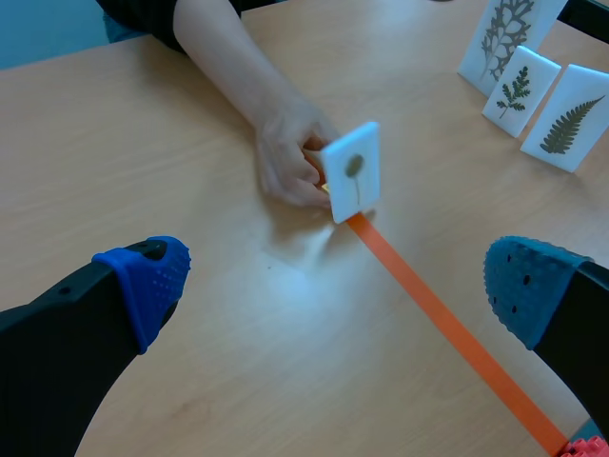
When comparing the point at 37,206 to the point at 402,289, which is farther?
the point at 37,206

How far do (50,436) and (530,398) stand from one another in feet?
1.054

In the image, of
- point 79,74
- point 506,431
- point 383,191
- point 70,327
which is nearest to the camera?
point 70,327

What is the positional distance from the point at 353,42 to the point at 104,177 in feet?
1.353

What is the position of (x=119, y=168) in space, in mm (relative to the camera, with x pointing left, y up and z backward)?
(204, 74, -402)

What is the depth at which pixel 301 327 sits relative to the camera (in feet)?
1.017

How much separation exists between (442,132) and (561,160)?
0.453 ft

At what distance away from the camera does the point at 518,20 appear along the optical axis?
44.0 centimetres

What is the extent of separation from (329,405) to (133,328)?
22.2 cm

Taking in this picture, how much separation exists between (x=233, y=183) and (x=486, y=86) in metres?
0.372

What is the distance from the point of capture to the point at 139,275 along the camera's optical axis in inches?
3.48

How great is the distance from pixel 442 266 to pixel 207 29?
1.157 feet

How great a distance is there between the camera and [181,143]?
0.427m

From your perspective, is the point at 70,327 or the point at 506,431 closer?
the point at 70,327

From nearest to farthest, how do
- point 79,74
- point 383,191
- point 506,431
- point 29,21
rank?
point 506,431 → point 383,191 → point 79,74 → point 29,21

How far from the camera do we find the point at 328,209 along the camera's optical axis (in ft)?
1.250

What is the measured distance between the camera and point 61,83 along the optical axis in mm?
479

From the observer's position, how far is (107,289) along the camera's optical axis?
3.15 inches

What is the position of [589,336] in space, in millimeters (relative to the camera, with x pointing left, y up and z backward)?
(-58, -21, -76)

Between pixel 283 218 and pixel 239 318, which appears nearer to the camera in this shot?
pixel 239 318

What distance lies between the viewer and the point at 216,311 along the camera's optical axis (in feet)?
1.030

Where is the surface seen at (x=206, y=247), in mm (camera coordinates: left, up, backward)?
(95, -10, -350)

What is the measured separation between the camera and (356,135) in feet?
0.997
